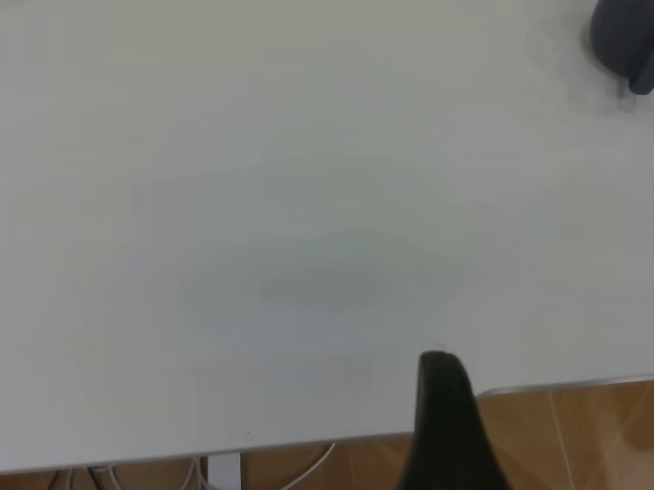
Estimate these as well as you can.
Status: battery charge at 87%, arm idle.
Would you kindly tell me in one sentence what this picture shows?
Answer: It shows a nearly empty white tabletop seen from above, with a dark gripper finger at the bottom and part of a dark object at the top right.
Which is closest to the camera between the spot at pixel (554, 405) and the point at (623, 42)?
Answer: the point at (623, 42)
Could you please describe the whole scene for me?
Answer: A mostly bare white surface fills the view, with a dark, rounded object partly visible in the top right corner. A dark gripper finger reaches in from the bottom edge. Below the edge of the surface, there is a brown wood-look floor with some cables on it.
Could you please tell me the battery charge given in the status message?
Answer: The battery charge is 87%.
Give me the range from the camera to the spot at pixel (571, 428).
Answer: approx. 131.4 centimeters
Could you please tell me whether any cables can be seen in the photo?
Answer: Yes, near the bottom edge.
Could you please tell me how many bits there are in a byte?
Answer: There are eight bits in a byte.
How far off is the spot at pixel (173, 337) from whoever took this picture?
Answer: approx. 48.8 centimeters
